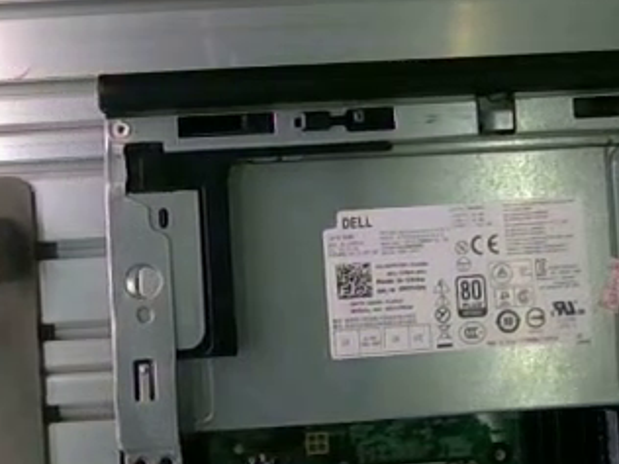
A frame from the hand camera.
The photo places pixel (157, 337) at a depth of 8.1 inches.
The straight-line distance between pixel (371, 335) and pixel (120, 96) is 3.9 inches.
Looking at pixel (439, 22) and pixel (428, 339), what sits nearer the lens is pixel (428, 339).
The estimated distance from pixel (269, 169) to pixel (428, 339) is 2.7 inches.
